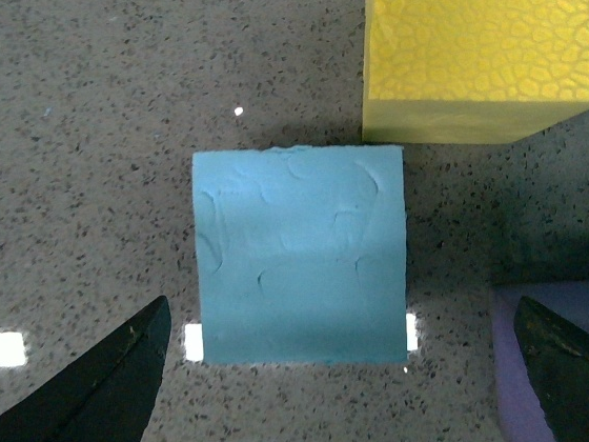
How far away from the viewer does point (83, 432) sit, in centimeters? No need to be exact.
around 7 cm
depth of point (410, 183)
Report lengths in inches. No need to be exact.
around 6 in
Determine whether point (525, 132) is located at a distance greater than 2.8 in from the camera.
yep
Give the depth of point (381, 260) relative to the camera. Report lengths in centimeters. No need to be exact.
around 11 cm
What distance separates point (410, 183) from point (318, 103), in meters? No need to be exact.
around 0.05 m
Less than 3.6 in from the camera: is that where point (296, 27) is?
nope
